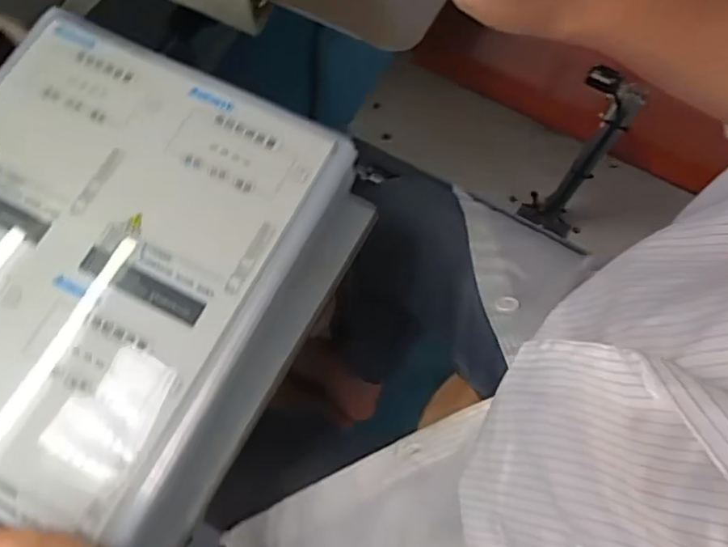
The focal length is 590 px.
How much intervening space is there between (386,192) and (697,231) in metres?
0.40

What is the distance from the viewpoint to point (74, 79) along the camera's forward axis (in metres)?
0.48

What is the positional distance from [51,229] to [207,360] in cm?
15.7

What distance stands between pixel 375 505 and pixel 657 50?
40.6 cm

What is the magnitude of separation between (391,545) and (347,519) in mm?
42

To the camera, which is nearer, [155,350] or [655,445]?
[655,445]

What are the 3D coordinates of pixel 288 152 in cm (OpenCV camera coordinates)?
(-6.0, -9.5, 46.2)

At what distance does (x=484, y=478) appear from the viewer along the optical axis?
0.33 m

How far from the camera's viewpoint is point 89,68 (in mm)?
485

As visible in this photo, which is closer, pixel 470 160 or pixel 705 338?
pixel 705 338

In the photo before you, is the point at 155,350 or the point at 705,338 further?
the point at 155,350

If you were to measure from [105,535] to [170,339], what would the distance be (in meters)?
0.13

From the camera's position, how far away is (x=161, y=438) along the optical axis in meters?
0.40

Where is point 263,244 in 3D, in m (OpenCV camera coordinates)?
(-0.075, -0.021, 0.436)

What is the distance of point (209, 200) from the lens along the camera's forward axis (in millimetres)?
446

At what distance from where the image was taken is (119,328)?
0.41m

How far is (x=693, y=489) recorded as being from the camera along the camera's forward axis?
0.21 m

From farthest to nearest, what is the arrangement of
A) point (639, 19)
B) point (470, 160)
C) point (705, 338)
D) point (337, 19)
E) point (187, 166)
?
point (470, 160)
point (337, 19)
point (187, 166)
point (639, 19)
point (705, 338)

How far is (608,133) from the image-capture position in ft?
2.06

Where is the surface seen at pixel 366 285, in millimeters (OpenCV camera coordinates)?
(3, 14, 689)

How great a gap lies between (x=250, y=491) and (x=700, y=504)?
41.6cm

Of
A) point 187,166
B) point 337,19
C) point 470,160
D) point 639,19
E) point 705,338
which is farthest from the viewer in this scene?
point 470,160

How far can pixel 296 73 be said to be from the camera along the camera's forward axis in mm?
1070
